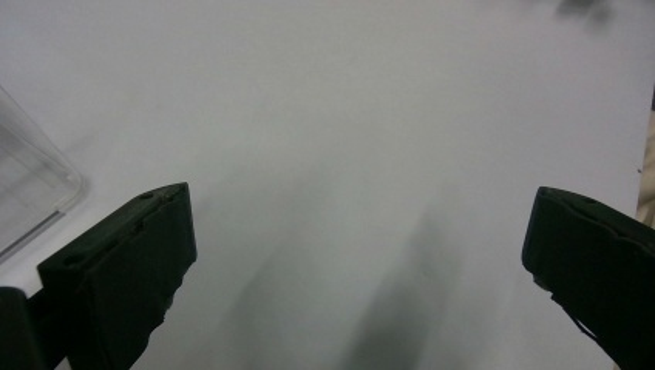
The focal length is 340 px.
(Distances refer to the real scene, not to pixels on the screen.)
[request] how far apart the point at (122, 329) and the point at (332, 150)
Spell it out.
[reply] Eleven centimetres
[request] What depth would a depth sensor at the camera report for the point at (288, 267)? Spell it out.
[reply] Thirteen centimetres
[request] Looking at this photo, what's the depth of the point at (311, 34)? Spell it out.
[reply] Twenty centimetres
[request] Checking: how far is the point at (348, 96) from my camera right now? Spell it out.
[reply] Eighteen centimetres
[request] need distance the point at (288, 267) to the point at (348, 96)
Spell it out.
[reply] Ten centimetres
